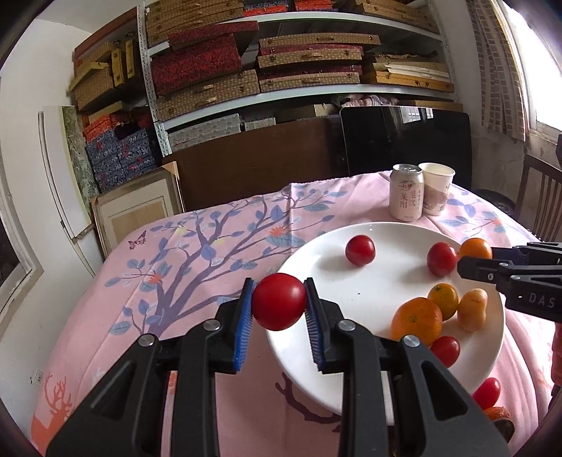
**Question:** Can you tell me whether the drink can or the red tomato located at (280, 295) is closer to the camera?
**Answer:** The red tomato.

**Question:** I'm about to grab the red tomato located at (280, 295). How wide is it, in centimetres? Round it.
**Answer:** About 3 cm.

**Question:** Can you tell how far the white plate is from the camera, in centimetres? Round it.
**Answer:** About 22 cm.

